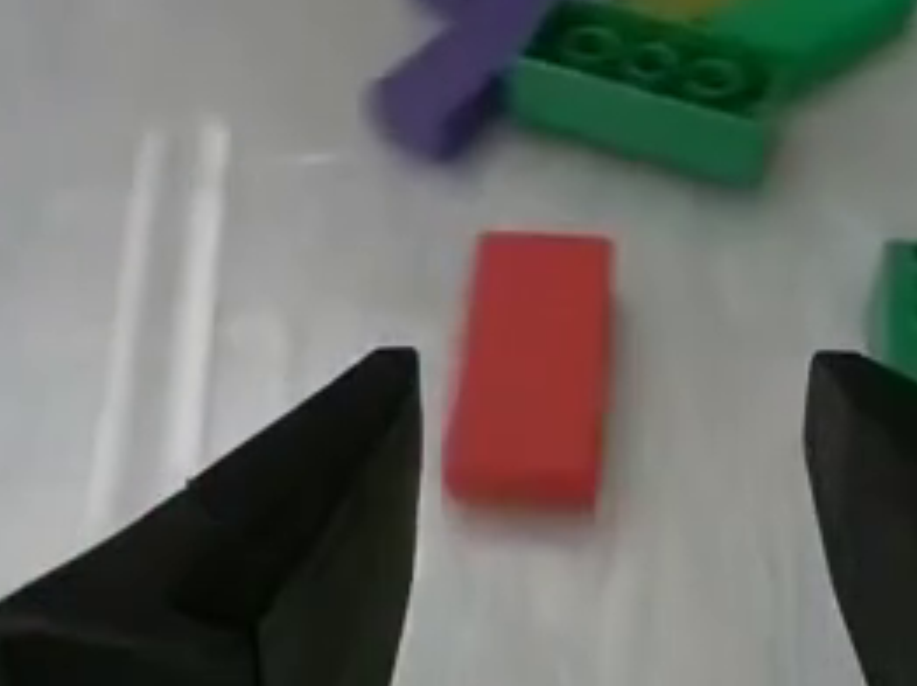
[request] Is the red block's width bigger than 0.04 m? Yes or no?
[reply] no
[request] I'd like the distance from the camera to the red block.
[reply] 0.236 m
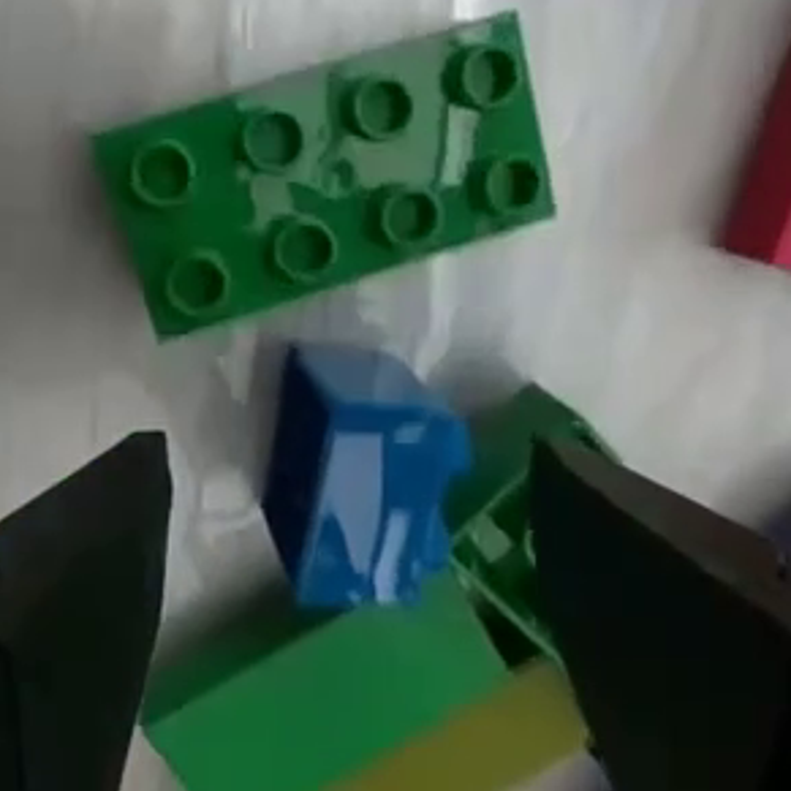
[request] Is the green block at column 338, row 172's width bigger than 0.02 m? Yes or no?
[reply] yes
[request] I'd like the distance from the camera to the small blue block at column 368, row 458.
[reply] 0.130 m
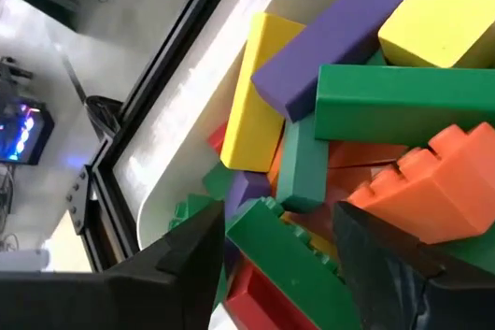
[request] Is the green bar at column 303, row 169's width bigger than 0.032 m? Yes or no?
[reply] no
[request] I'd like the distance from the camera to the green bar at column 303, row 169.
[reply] 0.124 m
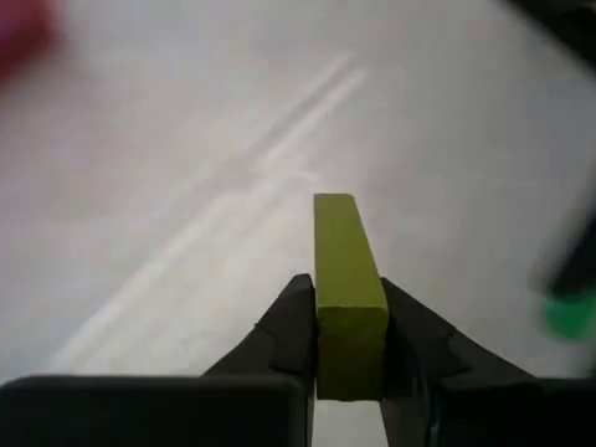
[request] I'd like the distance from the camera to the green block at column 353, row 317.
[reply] 0.082 m
